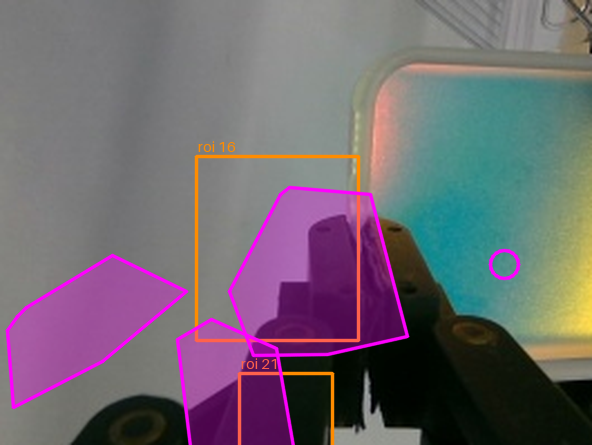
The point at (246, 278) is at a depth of 235 mm.
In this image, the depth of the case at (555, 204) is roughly 107 mm.
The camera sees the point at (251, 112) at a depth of 235 mm.
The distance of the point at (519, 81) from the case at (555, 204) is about 29 mm.
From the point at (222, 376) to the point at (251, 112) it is 126 mm.
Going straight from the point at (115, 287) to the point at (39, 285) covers 28 mm.
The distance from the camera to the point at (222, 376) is 229 mm.
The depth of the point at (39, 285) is 183 mm.
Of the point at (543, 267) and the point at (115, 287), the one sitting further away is the point at (115, 287).
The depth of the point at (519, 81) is 104 mm.
